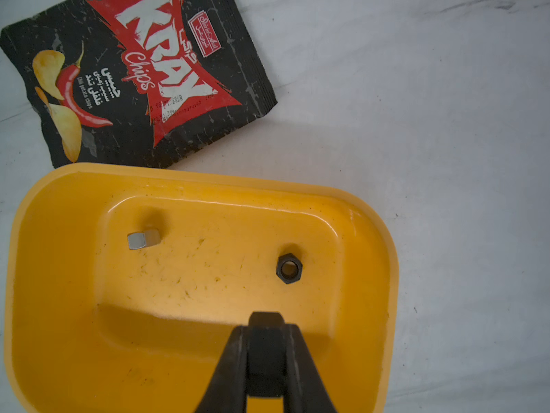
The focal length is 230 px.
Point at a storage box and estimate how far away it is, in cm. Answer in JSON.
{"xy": [51, 286], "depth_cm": 17.1}
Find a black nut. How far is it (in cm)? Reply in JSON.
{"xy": [266, 353], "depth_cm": 7.5}
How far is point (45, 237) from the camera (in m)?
0.162
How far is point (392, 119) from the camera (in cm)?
20.2
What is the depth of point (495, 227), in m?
0.201
